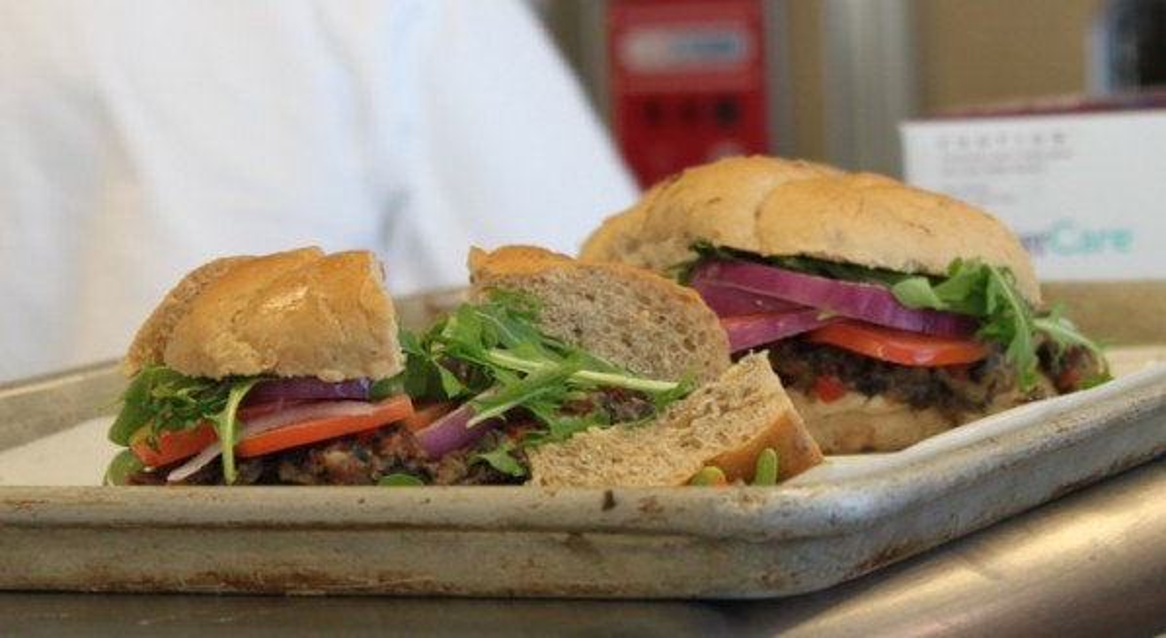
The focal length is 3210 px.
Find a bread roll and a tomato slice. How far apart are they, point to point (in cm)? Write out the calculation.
Bread roll: pixel (806, 223), depth ≈ 88.1 cm
Tomato slice: pixel (899, 344), depth ≈ 87.8 cm
Offset across the image ≈ 4.2 cm
Depth offset = 88.1 - 87.8 = 0.3 cm
Straight-line distance = sqrt(offset across the image^2 + depth offset^2) = sqrt(4.2^2 + 0.3^2) = 4.2 cm
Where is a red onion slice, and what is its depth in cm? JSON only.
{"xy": [831, 297], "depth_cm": 87.8}
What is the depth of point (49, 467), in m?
0.815
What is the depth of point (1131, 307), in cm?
96.6
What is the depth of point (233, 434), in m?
0.737
